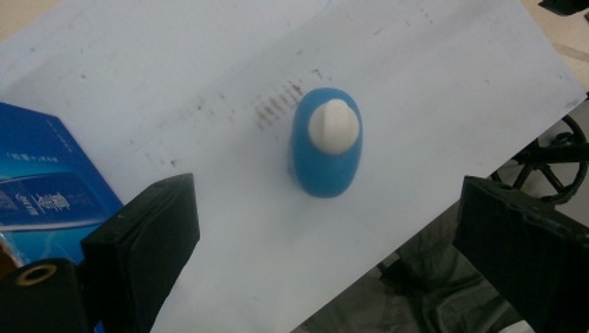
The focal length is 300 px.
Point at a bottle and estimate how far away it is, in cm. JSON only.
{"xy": [327, 143], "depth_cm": 19.2}
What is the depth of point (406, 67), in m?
0.391
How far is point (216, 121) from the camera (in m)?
0.379
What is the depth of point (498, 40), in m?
0.397
